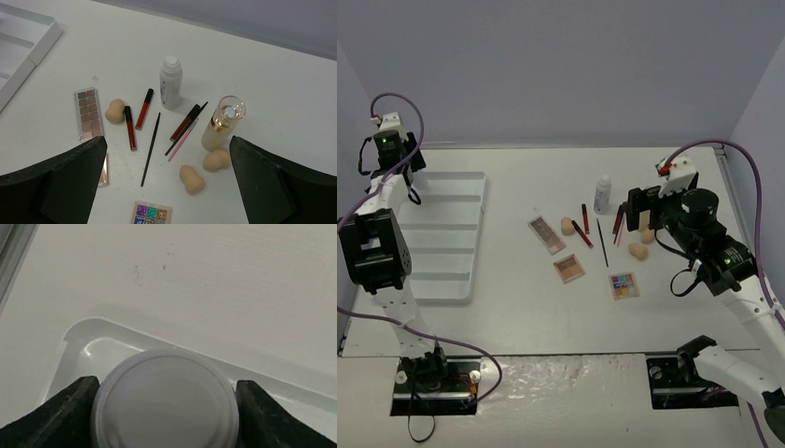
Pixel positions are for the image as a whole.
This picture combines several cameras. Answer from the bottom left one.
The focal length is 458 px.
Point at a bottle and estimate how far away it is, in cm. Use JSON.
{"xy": [164, 421], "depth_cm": 11.4}
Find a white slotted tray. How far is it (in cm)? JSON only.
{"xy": [87, 337], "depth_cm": 28.3}
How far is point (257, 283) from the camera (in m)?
0.300
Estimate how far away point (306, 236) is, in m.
0.310
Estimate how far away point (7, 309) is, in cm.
28.9
